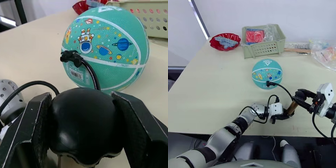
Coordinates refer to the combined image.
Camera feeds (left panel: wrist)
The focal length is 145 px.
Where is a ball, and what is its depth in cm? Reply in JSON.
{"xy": [108, 48], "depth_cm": 20.2}
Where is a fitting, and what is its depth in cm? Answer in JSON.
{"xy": [69, 57], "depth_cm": 20.9}
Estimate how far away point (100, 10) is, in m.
0.216
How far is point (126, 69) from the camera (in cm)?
20.6
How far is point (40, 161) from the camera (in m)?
0.064
